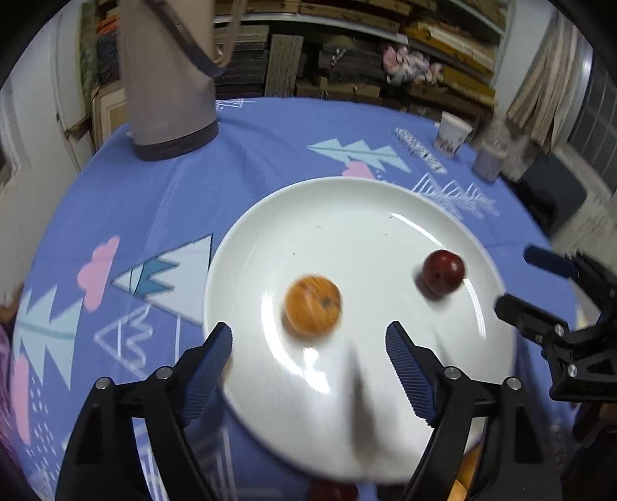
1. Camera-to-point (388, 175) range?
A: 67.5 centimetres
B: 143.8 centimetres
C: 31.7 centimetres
C
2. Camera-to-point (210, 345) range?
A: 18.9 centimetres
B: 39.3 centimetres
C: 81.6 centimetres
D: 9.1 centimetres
D
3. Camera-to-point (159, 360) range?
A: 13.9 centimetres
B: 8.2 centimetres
A
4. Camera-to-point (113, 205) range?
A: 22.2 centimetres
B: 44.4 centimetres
A
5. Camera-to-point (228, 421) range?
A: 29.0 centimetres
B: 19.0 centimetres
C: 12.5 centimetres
C
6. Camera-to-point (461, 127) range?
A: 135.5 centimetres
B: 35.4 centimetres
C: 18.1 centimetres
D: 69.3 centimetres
B
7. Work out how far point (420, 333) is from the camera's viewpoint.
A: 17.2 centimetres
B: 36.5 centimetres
A
